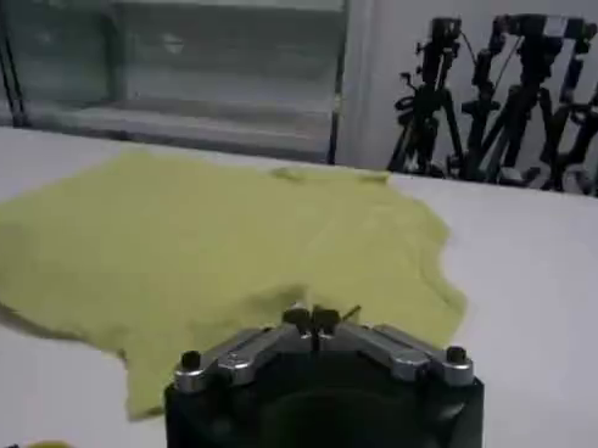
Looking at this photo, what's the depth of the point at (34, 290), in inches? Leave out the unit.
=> 12.9
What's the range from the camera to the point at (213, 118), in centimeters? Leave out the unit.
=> 131.3
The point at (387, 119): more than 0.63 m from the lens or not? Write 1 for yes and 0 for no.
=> 1
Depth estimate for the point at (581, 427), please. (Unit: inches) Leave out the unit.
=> 9.3
